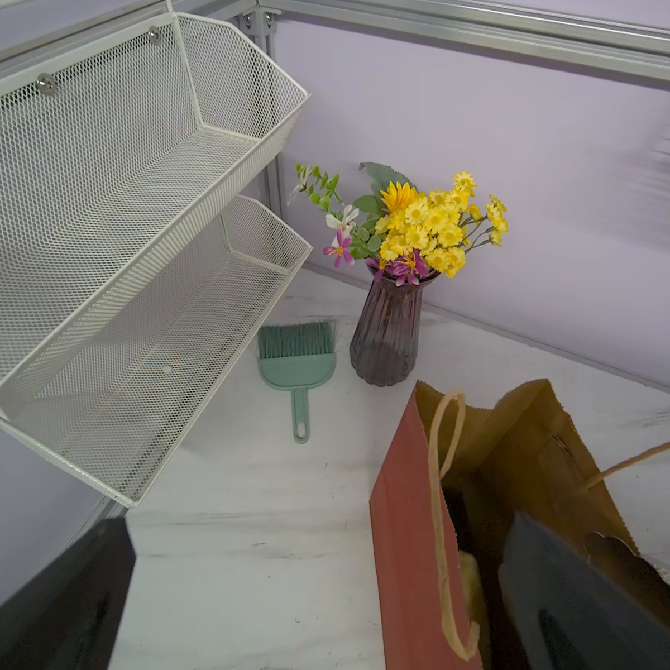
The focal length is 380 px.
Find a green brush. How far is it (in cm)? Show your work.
Position in the image: (295, 364)
Opposite edges: (295, 325), (300, 443)
Apparent size = √((300 - 295)² + (443 - 325)²) = 118 px
True size ≈ 18.7 cm
Depth = focal length · true size / apparent size = 380 · 18.7 / 118 = 60.2 cm
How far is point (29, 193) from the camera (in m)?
0.281
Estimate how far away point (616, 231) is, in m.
0.486
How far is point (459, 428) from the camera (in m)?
0.284
